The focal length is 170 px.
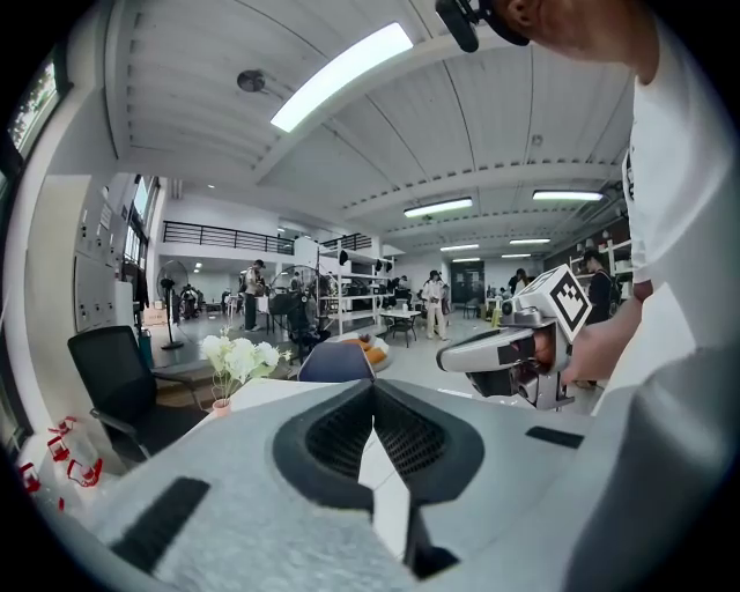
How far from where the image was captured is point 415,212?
2898 millimetres

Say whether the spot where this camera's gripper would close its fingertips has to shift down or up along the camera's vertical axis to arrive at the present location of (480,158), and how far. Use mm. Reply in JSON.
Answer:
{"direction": "up", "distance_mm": 1895}

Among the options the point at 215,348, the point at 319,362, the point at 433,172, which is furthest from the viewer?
the point at 433,172

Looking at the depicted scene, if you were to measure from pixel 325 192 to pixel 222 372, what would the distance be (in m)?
3.274

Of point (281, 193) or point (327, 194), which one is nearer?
point (281, 193)

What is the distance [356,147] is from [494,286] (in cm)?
566.2

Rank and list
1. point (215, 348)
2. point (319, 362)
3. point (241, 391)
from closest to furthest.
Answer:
point (215, 348)
point (241, 391)
point (319, 362)

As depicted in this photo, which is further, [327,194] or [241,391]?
[327,194]

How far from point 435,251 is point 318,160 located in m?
4.144

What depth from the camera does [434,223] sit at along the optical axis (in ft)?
14.088

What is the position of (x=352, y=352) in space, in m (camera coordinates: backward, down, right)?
(-1.030, 0.358, -0.101)

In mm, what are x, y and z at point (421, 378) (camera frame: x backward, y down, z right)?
(-2146, 1141, 705)

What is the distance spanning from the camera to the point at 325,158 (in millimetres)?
1964

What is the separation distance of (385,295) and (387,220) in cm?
189.0

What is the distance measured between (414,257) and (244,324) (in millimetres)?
4979

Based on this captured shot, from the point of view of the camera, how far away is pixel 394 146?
1.754 m

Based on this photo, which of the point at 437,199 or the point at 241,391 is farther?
the point at 437,199

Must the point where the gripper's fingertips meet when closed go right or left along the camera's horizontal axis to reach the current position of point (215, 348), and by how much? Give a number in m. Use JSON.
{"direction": "left", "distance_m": 0.349}

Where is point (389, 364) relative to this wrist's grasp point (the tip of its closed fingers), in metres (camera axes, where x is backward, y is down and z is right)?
(-2.499, 1.066, 0.311)

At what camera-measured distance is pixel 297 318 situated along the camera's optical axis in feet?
8.183

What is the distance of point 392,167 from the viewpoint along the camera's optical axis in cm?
217.7

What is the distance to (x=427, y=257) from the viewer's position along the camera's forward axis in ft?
16.952

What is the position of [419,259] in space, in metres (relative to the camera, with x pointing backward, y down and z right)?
(-5.263, -1.061, 1.570)

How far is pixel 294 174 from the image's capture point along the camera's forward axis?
221.0cm

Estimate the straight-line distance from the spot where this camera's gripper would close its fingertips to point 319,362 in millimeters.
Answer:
992

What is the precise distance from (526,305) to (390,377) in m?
2.325

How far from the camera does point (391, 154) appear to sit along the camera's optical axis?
190.7 centimetres
